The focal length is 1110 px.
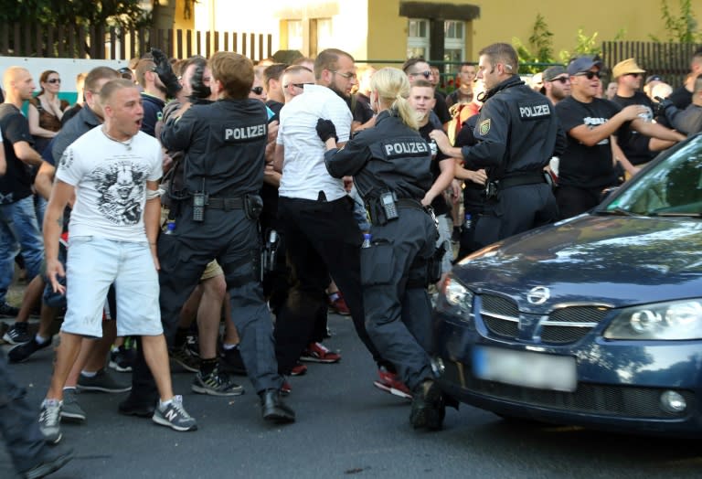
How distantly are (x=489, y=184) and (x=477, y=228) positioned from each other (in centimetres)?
34

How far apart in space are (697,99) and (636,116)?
1.42m

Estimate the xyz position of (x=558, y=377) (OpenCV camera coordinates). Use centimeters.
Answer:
(91, 61, 492)

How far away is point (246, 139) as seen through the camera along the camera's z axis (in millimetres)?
6324

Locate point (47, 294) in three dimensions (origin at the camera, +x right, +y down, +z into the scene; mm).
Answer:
(-1956, 357, 7191)

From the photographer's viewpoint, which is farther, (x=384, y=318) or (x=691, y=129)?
(x=691, y=129)

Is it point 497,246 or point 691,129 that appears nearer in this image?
point 497,246

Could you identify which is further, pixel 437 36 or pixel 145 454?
pixel 437 36

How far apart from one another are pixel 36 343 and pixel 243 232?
207cm

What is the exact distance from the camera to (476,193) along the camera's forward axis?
31.1ft

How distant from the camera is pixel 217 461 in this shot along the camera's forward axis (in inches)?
213

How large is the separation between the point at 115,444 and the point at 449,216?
4.61 meters

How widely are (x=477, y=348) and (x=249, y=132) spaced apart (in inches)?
77.0

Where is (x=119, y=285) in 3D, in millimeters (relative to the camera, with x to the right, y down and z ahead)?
(-1226, 244, 5895)

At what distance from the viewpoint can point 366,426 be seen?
19.8ft

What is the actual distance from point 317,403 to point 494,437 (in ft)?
4.20

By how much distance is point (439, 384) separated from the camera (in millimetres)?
5605

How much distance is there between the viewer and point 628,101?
10930 millimetres

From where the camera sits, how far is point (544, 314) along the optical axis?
16.4 feet

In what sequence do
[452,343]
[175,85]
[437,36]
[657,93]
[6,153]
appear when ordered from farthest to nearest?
1. [437,36]
2. [657,93]
3. [6,153]
4. [175,85]
5. [452,343]

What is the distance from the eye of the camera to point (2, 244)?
9109mm

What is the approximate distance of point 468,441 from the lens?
223 inches

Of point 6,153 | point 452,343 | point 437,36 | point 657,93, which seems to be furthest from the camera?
point 437,36
